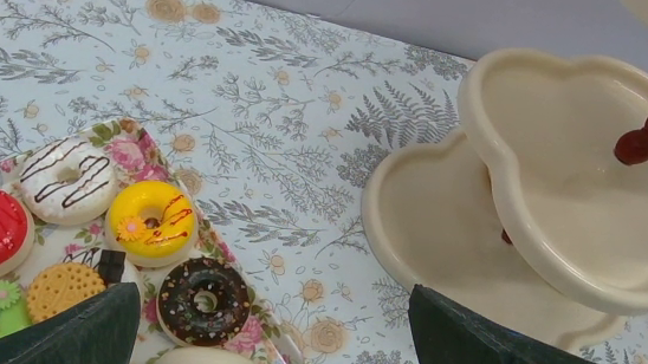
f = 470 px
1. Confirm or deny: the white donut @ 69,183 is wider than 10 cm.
No
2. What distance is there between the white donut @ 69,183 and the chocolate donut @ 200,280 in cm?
12.0 cm
